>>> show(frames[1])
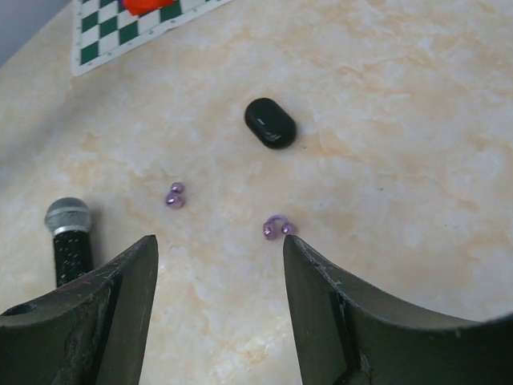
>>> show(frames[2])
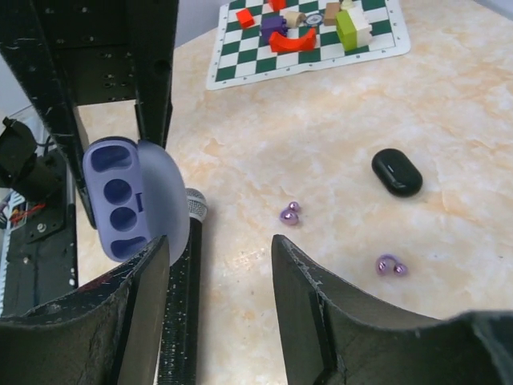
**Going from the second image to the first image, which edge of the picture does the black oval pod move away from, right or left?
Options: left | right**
right

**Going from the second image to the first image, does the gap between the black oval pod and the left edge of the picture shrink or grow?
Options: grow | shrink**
shrink

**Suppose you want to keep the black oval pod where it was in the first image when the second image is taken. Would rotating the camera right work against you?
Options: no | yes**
no

